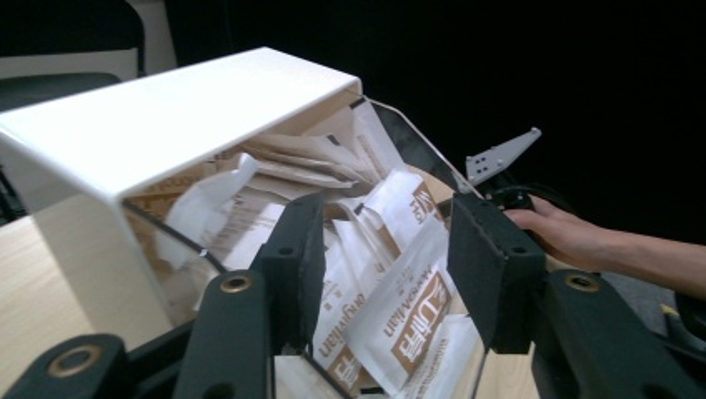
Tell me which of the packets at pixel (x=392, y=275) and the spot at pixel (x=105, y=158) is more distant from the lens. the packets at pixel (x=392, y=275)
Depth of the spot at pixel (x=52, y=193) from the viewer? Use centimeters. approx. 11.1 cm
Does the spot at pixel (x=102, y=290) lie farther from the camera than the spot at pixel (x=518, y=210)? no
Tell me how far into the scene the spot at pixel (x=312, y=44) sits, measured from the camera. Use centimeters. approx. 121.9 cm
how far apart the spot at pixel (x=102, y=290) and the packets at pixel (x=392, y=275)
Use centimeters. approx. 11.1 cm
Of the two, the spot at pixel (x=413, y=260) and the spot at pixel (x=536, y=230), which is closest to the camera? the spot at pixel (x=413, y=260)
